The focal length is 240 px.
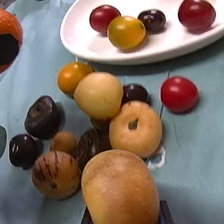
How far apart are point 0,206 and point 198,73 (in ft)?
0.80

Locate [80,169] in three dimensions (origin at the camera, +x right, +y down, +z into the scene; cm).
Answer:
(-2.6, 4.7, 19.2)

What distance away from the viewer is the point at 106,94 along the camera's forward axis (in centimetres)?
17.7

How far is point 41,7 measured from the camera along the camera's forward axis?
0.50 metres

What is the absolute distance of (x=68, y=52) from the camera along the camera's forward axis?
0.33 m

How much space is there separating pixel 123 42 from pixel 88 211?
0.19m

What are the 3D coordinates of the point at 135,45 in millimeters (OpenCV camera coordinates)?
(24, -72, 251)

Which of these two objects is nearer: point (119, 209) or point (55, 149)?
point (119, 209)

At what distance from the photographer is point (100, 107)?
178 millimetres

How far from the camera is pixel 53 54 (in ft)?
1.13

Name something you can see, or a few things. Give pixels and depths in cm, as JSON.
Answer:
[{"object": "tan round fruit", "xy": [120, 197], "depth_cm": 9.0}]

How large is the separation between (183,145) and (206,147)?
1.9cm

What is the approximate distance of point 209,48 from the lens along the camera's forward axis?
226mm

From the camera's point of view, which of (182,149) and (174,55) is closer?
(182,149)

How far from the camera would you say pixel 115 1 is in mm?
353

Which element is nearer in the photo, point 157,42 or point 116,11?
point 157,42

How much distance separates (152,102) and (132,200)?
0.14 meters

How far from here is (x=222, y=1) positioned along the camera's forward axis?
0.26m
